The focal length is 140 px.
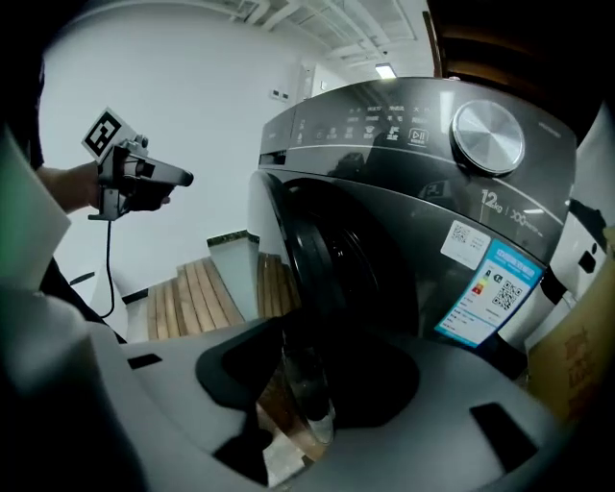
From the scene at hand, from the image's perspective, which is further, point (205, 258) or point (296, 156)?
point (205, 258)

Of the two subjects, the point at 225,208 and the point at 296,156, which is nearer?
the point at 296,156

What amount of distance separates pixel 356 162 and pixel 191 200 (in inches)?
53.58

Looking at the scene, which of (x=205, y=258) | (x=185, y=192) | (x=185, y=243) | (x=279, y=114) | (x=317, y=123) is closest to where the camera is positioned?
(x=317, y=123)

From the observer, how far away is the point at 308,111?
0.185 metres

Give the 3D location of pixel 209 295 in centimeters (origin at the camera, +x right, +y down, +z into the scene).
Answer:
(-69.5, 33.7, 87.4)

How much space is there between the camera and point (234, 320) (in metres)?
0.760

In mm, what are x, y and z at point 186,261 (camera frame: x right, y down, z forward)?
(-1152, 138, 1140)

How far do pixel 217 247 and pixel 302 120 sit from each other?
1.443 metres

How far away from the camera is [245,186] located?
1.278m

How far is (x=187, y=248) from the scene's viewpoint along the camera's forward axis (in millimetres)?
1109

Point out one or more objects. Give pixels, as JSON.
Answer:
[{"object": "washing machine door", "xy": [322, 255]}]

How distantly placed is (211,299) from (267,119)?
160.2cm

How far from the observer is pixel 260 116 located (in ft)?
3.382

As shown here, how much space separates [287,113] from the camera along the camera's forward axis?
0.755ft

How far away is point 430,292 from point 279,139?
1.216 ft

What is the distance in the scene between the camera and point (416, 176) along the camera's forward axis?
110mm

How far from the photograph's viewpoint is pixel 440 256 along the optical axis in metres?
0.109
